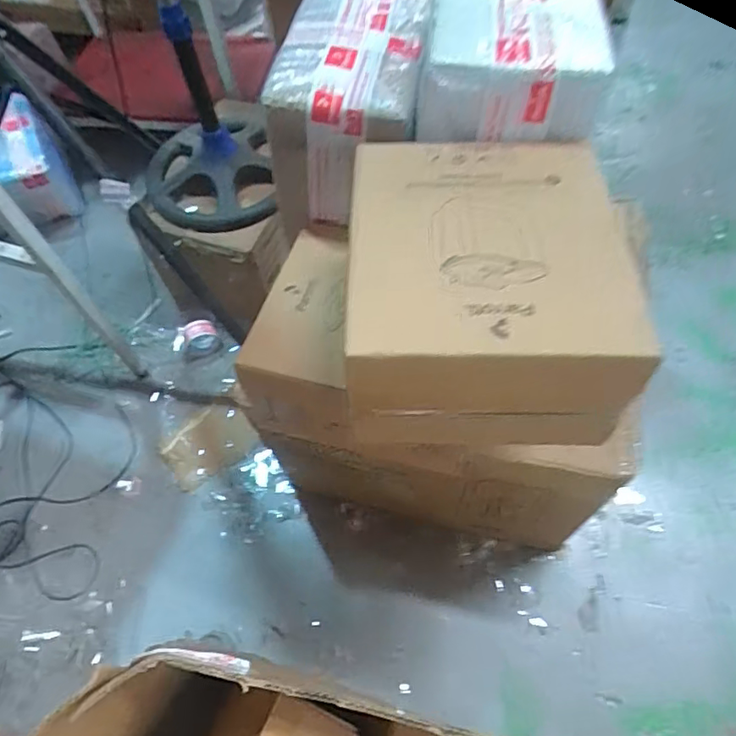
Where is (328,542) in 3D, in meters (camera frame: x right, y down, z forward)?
(-0.088, 0.386, 1.155)

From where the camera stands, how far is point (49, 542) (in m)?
1.204

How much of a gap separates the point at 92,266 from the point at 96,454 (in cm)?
66.5

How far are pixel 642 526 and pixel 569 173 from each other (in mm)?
869

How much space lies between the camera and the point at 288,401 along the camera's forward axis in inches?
26.89

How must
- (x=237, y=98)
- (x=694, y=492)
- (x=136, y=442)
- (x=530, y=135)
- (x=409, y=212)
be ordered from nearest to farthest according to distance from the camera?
(x=409, y=212)
(x=530, y=135)
(x=694, y=492)
(x=136, y=442)
(x=237, y=98)

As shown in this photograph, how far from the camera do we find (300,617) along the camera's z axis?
1101 mm

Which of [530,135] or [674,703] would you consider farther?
[674,703]

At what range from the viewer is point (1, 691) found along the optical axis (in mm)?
1034

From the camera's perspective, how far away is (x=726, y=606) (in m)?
1.035

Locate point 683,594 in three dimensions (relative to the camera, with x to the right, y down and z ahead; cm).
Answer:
(63.5, 45.8, 105.1)

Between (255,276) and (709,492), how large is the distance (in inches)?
47.91

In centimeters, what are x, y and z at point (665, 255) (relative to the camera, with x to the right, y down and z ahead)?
(86.6, -32.6, 155.3)

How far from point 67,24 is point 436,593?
2.394 meters

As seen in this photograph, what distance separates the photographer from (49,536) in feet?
3.979

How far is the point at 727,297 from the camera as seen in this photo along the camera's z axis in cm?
142.3

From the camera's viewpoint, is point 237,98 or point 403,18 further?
point 237,98

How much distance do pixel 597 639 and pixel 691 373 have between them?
2.234 feet

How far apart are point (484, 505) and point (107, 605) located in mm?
830

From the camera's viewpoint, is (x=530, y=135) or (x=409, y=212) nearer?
(x=409, y=212)

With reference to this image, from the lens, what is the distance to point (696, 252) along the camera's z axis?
5.049ft

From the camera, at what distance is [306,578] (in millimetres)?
1136

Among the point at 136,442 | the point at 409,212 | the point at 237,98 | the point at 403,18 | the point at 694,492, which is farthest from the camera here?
the point at 237,98
